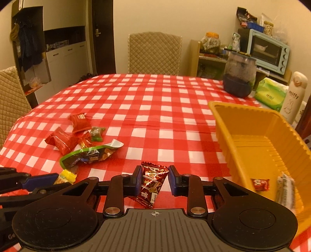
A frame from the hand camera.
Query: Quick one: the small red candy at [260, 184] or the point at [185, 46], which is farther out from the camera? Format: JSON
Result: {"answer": "point at [185, 46]"}
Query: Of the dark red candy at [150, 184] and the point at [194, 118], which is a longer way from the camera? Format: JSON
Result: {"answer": "point at [194, 118]"}
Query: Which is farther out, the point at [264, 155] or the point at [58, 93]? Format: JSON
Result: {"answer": "point at [58, 93]"}
